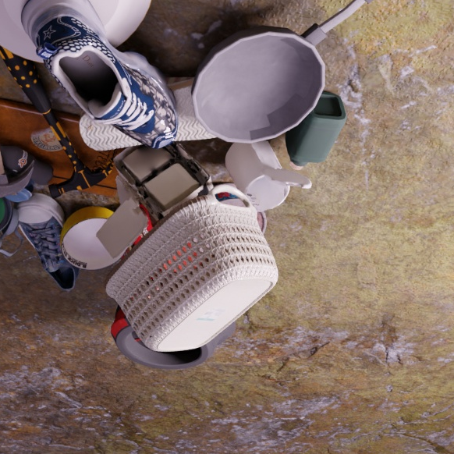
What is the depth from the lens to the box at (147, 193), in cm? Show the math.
Edges: (96, 237), (199, 164)
True size across the line of sight ≈ 18.9 cm
Apparent size = √((199 − 96)² + (237 − 164)²) = 126 px
Focal length ≈ 720 px
Depth = focal length × true size / apparent size = 720 × 18.9 / 126 = 108.0 cm
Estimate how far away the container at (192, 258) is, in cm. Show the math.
Edges: (128, 322), (257, 213)
True size across the line of sight ≈ 24.6 cm
Apparent size = √((257 − 128)² + (322 − 213)²) = 169 px
Depth = focal length × true size / apparent size = 720 × 24.6 / 169 = 104.8 cm
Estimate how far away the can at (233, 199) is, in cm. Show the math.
Edges: (192, 193), (266, 229)
True size across the line of sight ≈ 14.0 cm
Apparent size = √((266 − 192)² + (229 − 193)²) = 82 px
Depth = focal length × true size / apparent size = 720 × 14.0 / 82 = 122.9 cm
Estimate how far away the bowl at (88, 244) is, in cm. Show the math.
Edges: (90, 206), (90, 270)
True size across the line of sight ≈ 11.1 cm
Apparent size = 270 − 206 = 64 px
Depth = focal length × true size / apparent size = 720 × 11.1 / 64 = 124.9 cm
